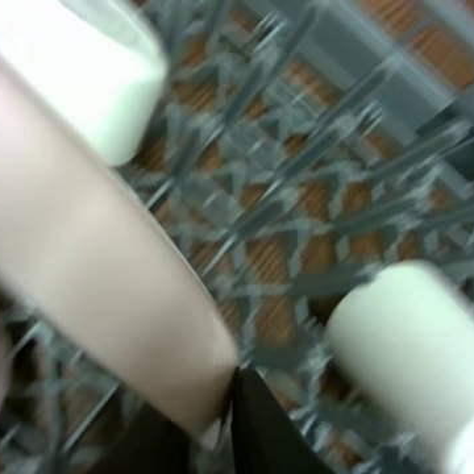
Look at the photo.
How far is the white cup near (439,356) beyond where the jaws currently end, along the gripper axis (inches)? 3.1 inches
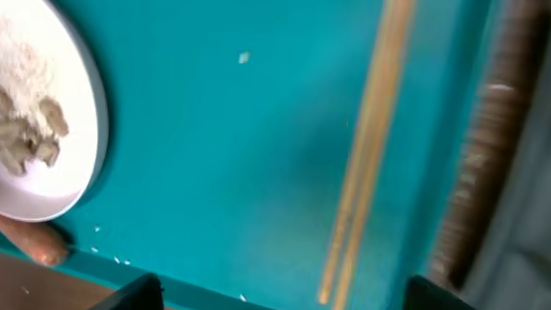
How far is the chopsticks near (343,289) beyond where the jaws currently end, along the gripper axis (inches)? 3.8 inches
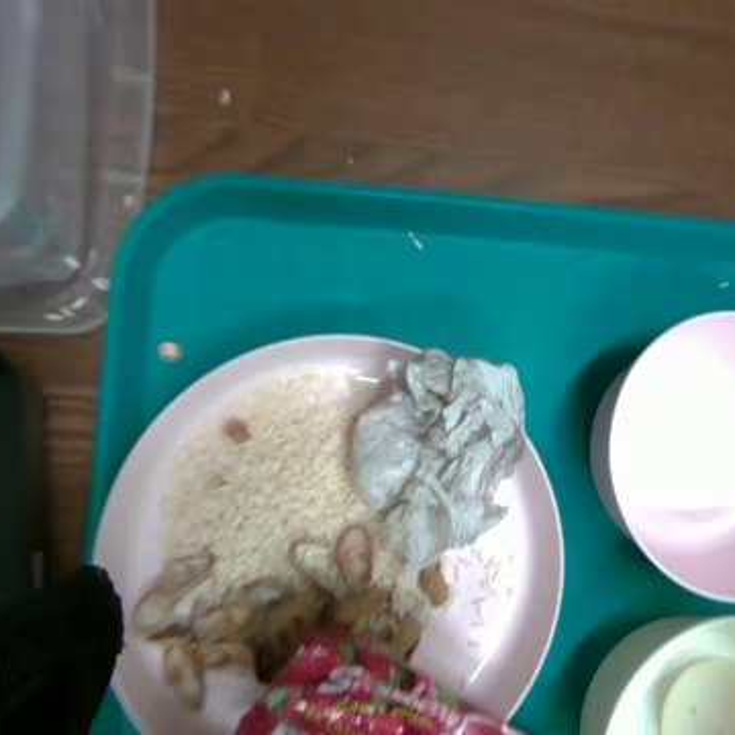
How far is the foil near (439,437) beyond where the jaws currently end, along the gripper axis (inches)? 5.3 inches
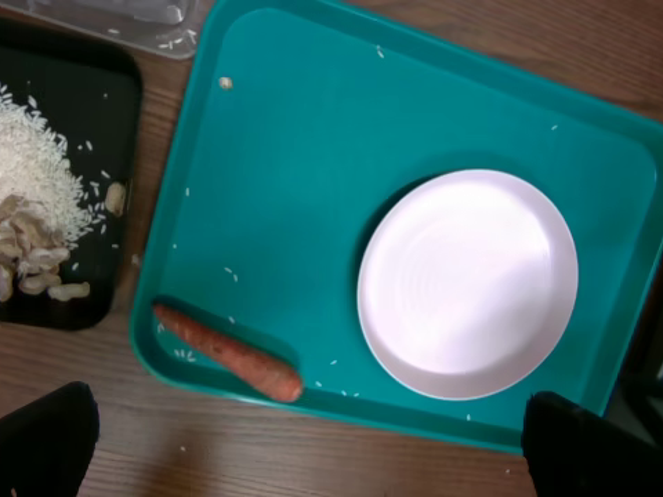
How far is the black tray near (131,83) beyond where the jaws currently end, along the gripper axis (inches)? 10.2 inches
